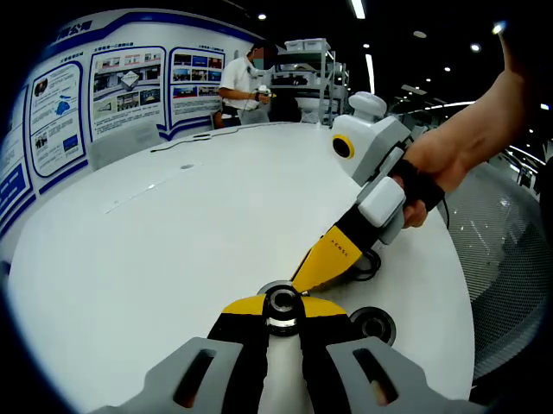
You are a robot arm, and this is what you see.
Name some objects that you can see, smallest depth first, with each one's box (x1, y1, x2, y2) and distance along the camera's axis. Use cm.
1. black cable: [353, 249, 381, 281]; 18.6 cm
2. metal storage shelf: [271, 49, 335, 124]; 171.9 cm
3. white display board: [168, 47, 225, 129]; 172.0 cm

